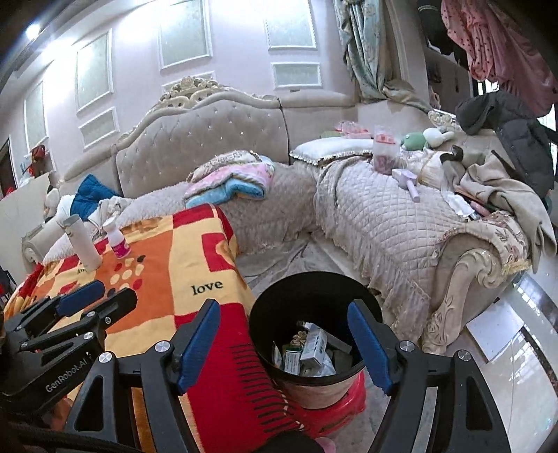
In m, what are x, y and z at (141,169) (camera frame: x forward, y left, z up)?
(1.374, 1.109, 0.620)

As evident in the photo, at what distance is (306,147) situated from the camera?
1.493 m

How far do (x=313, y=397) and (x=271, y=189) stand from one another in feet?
3.390

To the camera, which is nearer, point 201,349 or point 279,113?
point 201,349

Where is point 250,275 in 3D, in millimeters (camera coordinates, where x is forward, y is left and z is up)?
(1110, 160, -147)

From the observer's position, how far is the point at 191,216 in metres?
0.609

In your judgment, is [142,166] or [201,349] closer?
[201,349]

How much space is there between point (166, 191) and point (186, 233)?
3.251 feet

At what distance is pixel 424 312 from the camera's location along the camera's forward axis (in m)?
0.552

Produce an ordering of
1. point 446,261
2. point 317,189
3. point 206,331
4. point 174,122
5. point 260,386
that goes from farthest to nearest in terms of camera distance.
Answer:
1. point 174,122
2. point 317,189
3. point 446,261
4. point 260,386
5. point 206,331

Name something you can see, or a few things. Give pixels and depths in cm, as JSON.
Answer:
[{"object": "black round trash bin", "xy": [314, 296], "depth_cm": 39.0}, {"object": "low red plastic stool", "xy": [335, 411], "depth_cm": 35.7}]

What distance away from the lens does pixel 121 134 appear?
133.0cm

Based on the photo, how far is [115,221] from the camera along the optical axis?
3.512 ft

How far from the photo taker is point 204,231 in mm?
513

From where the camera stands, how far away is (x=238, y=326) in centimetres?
28.3

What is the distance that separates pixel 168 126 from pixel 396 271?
5.680 feet

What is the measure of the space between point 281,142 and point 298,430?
1.796 metres

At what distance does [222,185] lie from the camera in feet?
3.481
